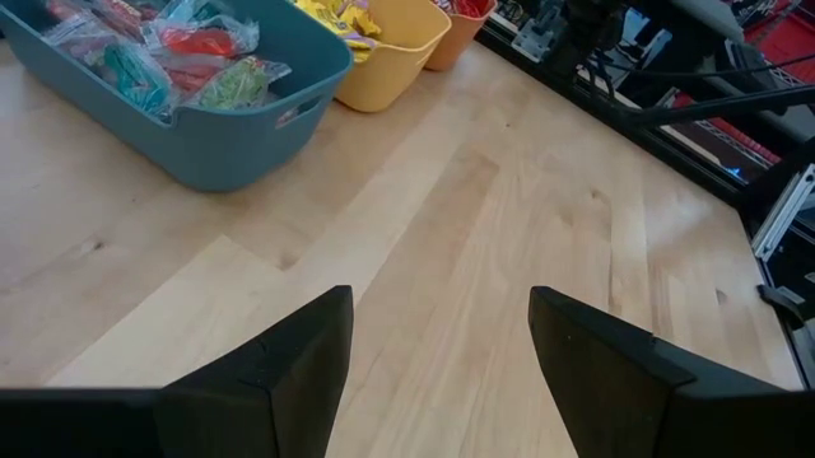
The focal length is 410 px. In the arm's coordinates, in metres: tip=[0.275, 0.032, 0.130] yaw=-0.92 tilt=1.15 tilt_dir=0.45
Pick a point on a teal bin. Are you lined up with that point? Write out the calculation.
Teal bin: at (217, 146)
Where the gripper would land if it went straight down: (318, 450)
Error right in the image ≈ -0.093 m
Error up in the image ≈ 0.131 m
Image right, in the arm's axes = (cos(yaw), sin(yaw)) = (cos(-0.92), sin(-0.92)) = (0.606, -0.796)
Image up, in the arm's axes = (-sin(yaw), cos(yaw)) = (0.796, 0.606)
Move = error right × image right + error up × image up = -0.093 × (0.606, -0.796) + 0.131 × (0.796, 0.606) = (0.048, 0.153) m
New position = tip + move = (0.275, 0.032) + (0.048, 0.153) = (0.323, 0.185) m
Distance to move = √(0.048² + 0.153²) = 0.160 m
Lined up (within 0.02 m)? 0.160 ≥ 0.02, so no
